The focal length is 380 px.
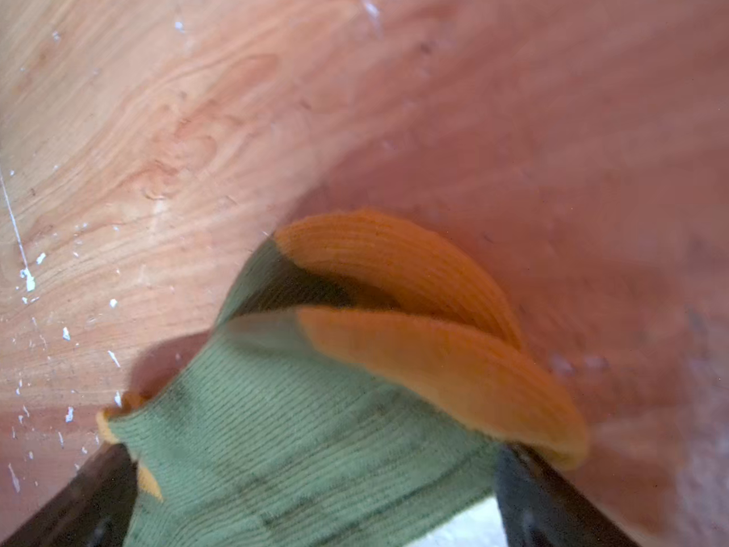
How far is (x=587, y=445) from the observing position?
0.307 ft

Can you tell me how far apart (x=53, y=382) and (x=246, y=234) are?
0.567 ft

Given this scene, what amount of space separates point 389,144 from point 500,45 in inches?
1.36

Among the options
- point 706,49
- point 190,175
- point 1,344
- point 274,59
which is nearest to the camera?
point 706,49

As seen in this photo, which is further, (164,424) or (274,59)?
(164,424)

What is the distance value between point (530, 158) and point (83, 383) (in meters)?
0.228

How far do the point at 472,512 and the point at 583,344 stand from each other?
0.176 feet

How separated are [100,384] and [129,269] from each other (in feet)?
0.216

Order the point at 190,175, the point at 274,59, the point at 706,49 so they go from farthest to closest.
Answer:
the point at 190,175, the point at 274,59, the point at 706,49

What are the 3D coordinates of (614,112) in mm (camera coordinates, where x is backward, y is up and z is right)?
(-89, 33, 54)

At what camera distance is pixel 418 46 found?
0.333 ft

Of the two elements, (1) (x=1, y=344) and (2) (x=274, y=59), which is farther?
(1) (x=1, y=344)

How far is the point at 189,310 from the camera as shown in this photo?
0.490 feet

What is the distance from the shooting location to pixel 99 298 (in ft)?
0.578

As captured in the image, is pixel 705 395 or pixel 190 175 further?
pixel 190 175

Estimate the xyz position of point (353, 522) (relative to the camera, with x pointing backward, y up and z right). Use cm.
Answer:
(-12.5, -7.2, -0.4)

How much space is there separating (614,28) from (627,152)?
25 mm

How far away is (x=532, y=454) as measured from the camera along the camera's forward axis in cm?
9.4

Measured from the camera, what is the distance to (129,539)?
17.5 cm

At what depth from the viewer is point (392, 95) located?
106mm

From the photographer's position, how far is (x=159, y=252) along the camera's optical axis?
0.152 meters

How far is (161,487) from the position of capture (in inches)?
6.23

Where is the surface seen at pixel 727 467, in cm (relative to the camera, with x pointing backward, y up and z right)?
(-9.2, -3.7, 7.4)
